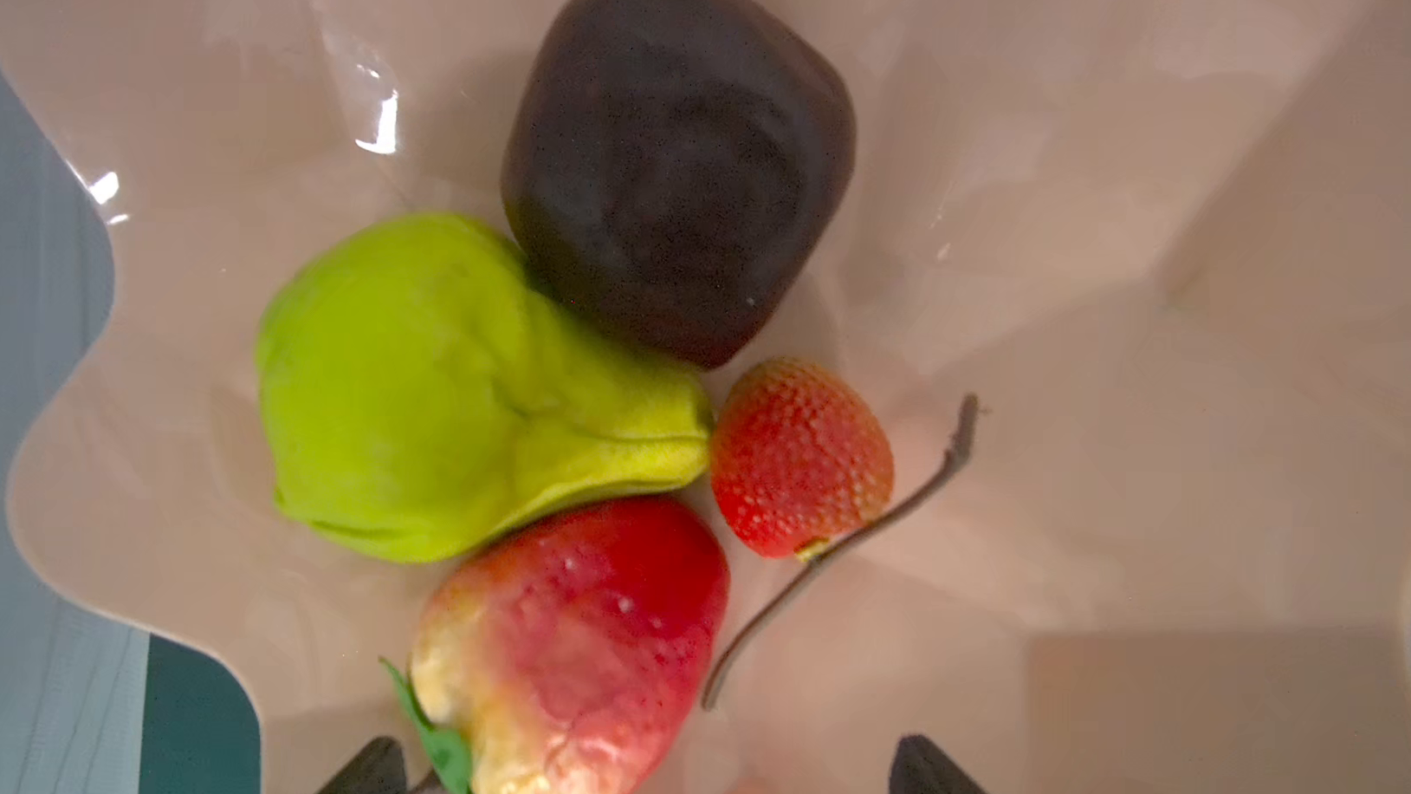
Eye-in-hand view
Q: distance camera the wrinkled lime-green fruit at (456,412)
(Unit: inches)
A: About 3.8 in.
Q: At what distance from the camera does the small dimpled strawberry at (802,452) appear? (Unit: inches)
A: About 4.4 in.
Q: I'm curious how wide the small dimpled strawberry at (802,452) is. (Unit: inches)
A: About 1.4 in.
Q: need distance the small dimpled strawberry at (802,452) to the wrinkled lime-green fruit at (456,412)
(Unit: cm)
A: About 6.4 cm.
